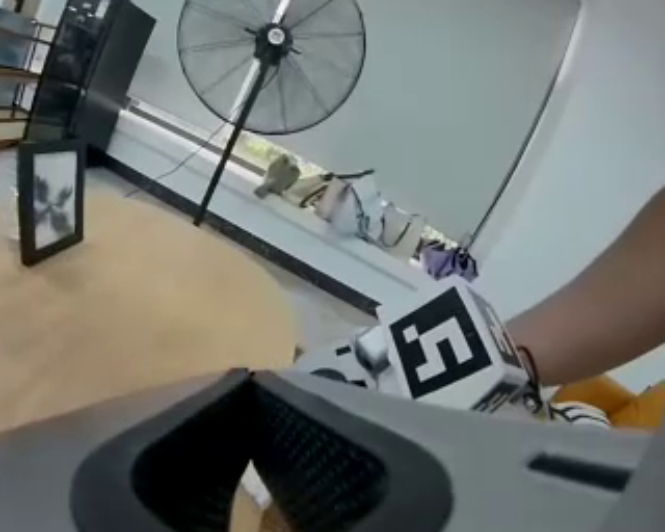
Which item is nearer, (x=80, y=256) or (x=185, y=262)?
(x=80, y=256)

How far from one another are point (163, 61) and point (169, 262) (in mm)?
2027

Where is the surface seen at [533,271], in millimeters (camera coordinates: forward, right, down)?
(1945, 1277, 64)

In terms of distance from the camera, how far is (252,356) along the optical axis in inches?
16.19

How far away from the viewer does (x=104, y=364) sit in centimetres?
25.7

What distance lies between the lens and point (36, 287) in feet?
0.853

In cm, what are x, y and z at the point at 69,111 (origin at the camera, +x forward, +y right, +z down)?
(117.7, -141.1, -82.8)

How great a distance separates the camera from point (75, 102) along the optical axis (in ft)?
3.825

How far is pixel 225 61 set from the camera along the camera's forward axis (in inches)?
42.15

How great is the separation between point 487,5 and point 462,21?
23.0 cm

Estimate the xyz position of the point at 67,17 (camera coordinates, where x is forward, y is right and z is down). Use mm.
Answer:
(970, -1393, -1357)

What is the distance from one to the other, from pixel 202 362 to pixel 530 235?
81.46 inches

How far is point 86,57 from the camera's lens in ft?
3.536

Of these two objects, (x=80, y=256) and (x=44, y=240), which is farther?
(x=80, y=256)

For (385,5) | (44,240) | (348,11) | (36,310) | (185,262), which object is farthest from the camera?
(385,5)

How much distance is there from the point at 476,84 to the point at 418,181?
28.57 inches

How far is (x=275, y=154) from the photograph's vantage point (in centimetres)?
188.9

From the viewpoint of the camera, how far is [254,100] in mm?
1196

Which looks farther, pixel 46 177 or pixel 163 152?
pixel 163 152

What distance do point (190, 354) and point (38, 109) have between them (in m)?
1.971

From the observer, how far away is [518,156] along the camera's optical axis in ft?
6.244

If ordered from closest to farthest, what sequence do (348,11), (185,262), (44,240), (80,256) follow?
(44,240), (80,256), (185,262), (348,11)

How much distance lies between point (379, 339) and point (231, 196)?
1702mm
